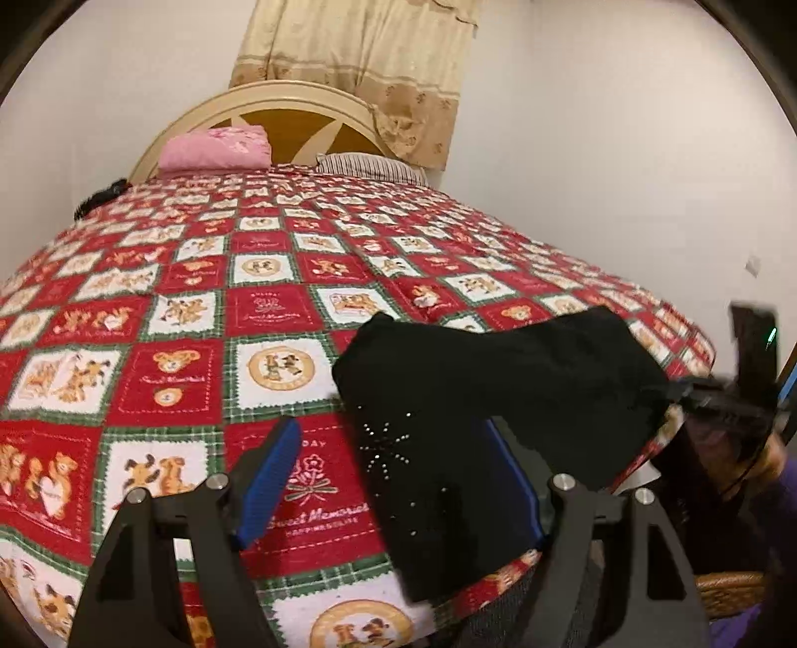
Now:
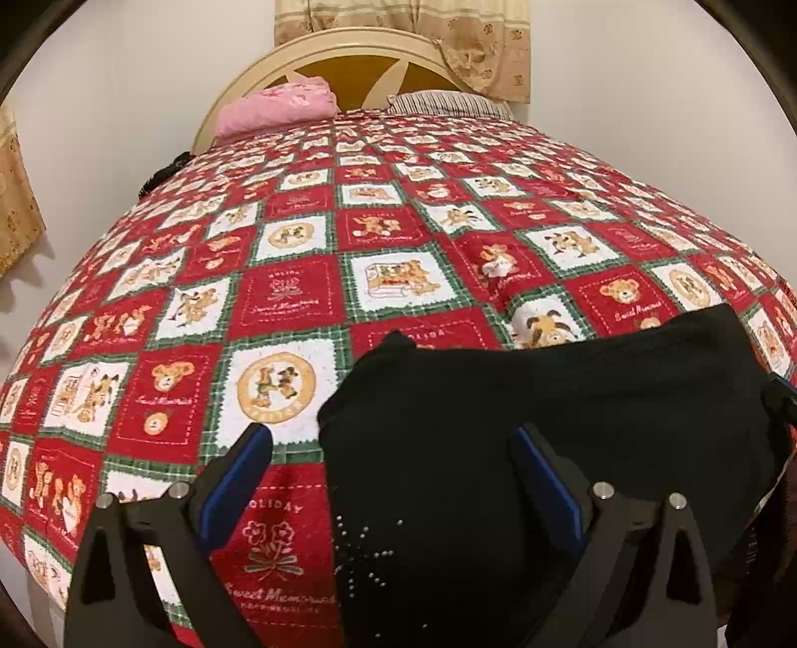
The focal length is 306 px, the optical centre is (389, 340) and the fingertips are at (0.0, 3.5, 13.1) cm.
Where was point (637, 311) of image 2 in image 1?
[529, 323]
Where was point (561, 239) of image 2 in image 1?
[471, 282]
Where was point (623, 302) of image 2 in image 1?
[519, 319]
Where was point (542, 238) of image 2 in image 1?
[457, 281]
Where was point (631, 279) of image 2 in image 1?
[525, 306]
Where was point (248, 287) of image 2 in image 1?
[234, 301]
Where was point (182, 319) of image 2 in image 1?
[174, 319]
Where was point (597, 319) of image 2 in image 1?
[500, 329]
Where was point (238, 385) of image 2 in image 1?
[249, 366]
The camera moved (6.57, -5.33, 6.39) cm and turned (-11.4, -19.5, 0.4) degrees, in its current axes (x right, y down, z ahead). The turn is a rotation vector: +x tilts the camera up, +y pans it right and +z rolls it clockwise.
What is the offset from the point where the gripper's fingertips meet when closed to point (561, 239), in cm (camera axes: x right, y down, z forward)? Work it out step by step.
Match in image 1: (471, 282)
Lens distortion: too large to triangulate
Depth by eye ≈ 25.5 cm
Right of the camera ≈ 17.0 cm
Down from the camera ≈ -10.0 cm
From the fingertips = (right, down, depth) - fingertips = (17.0, -10.0, 25.5) - (0.0, 3.5, 13.1) = (17.0, -13.5, 12.4) cm
Between the fingers? no
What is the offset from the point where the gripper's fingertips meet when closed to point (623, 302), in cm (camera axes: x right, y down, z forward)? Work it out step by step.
Match in image 1: (519, 319)
Lens distortion: too large to triangulate
Depth by eye ≈ 18.1 cm
Right of the camera ≈ 17.8 cm
Down from the camera ≈ -2.9 cm
From the fingertips = (right, down, depth) - fingertips = (17.8, -2.9, 18.1) - (0.0, 3.5, 13.1) = (17.8, -6.4, 5.0) cm
Between the fingers? no
